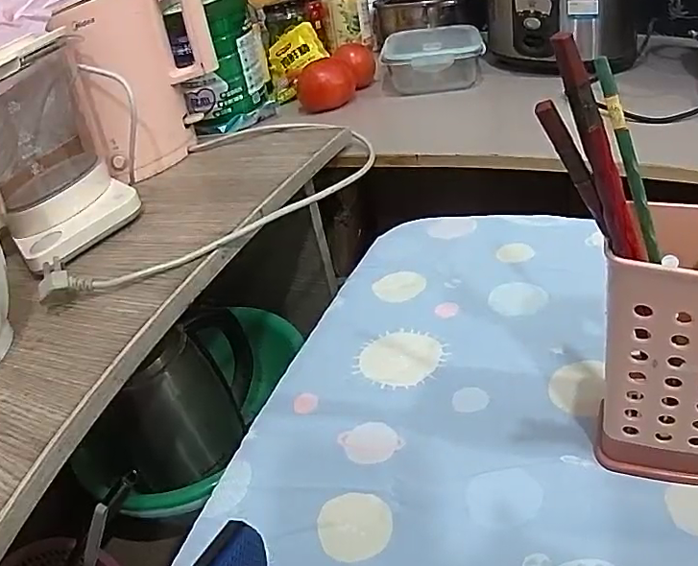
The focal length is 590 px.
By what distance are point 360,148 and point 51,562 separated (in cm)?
61.1

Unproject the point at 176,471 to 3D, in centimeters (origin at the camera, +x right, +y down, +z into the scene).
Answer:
(-20.7, 20.7, 63.8)

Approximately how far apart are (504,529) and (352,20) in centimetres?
94.5

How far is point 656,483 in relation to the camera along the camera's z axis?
28.9 cm

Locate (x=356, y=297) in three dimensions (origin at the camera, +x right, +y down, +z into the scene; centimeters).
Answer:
(0.7, 1.3, 51.6)

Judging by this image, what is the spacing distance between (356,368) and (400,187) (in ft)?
1.294

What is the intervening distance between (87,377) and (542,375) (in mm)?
324

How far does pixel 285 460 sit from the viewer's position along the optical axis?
378 millimetres

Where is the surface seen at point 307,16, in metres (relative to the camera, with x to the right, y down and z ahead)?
(-0.096, -0.477, 0.991)

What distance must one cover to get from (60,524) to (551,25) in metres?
0.933

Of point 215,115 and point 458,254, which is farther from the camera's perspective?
point 215,115

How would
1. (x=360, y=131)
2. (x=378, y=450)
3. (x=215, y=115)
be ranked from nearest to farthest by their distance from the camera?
(x=378, y=450), (x=360, y=131), (x=215, y=115)

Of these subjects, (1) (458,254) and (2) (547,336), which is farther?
(1) (458,254)

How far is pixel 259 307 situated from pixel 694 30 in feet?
3.134

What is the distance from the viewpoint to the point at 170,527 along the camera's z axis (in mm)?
612

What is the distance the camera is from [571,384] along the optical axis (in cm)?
37.2

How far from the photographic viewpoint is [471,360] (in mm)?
417

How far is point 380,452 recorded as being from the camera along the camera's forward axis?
14.38 inches

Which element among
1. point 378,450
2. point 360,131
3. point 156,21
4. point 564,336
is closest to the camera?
point 378,450

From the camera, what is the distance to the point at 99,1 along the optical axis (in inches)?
23.12

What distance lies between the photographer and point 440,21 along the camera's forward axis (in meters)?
0.998

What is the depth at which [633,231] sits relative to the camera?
0.765 ft

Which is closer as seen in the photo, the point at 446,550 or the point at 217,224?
the point at 446,550
